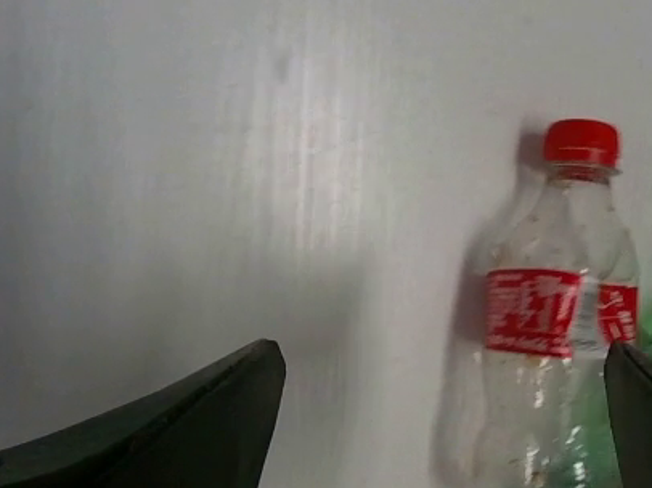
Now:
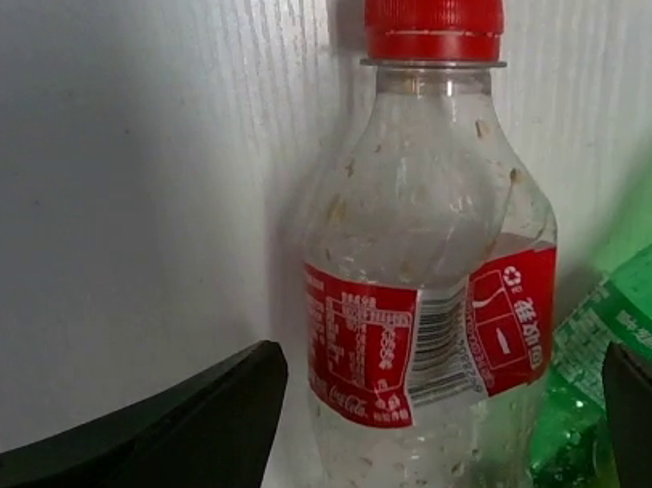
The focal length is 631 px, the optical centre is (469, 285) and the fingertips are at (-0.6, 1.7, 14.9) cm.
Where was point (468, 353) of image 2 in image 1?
[598, 330]
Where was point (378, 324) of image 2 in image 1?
[559, 293]
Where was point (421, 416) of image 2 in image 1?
[577, 356]
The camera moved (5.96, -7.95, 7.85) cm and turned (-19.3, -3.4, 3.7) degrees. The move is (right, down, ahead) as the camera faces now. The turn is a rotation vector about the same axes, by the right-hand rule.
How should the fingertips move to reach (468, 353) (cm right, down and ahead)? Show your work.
Match in image 1: (598, 330)
Lens distortion: small
Corrected for the turn = (598, 330) rotated by (19.3, 3.4, -3.7) degrees = (639, 102)
Parallax in y = 102 - 353 = -251 px
Pixels from centre = 102 - 285 = -183 px
Depth = (focal length * move down - pixels from centre * move ahead) / parallax = (631 * (-7.95) - (-183) * 7.85) / (-251) = (-5016.45 - (-1436.55)) / (-251) = -3579.9 / (-251) = 14.3 cm
Right of the camera = (x - centre x) * depth / focal length = (468 - 469) * 14.3 / 631 = 0.0 cm
Down from the camera = (y - centre y) * depth / focal length = (353 - 285) * 14.3 / 631 = 1.5 cm
Offset = (right, down, depth) - fingertips = (0.0, 1.5, 14.3) - (-0.6, 1.7, 14.9) = (0.6, -0.2, -0.6) cm
Between the fingers? yes
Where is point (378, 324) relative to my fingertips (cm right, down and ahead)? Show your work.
Match in image 1: (559, 293)
Lens distortion: small
Corrected for the turn = (559, 293) rotated by (19.3, 3.4, -3.7) degrees = (597, 64)
Parallax in y = 64 - 324 = -260 px
Pixels from centre = 64 - 285 = -221 px
Depth = (focal length * move down - pixels from centre * move ahead) / parallax = (631 * (-7.95) - (-221) * 7.85) / (-260) = (-5016.45 - (-1734.85)) / (-260) = -3281.6 / (-260) = 12.6 cm
Right of the camera = (x - centre x) * depth / focal length = (378 - 469) * 12.6 / 631 = -1.8 cm
Down from the camera = (y - centre y) * depth / focal length = (324 - 285) * 12.6 / 631 = 0.8 cm
Offset = (right, down, depth) - fingertips = (-1.8, 0.8, 12.6) - (-0.6, 1.7, 14.9) = (-1.2, -0.9, -2.3) cm
Between the fingers? no
